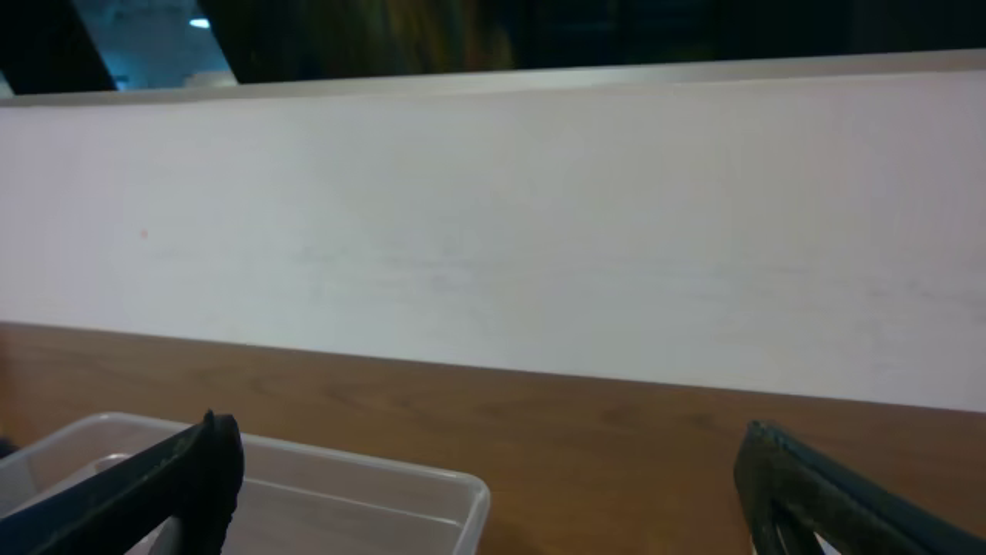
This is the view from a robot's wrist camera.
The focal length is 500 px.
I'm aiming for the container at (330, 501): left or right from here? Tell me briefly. Going by the photo, left.
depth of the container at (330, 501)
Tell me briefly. Roughly 13.1 inches from the viewpoint.
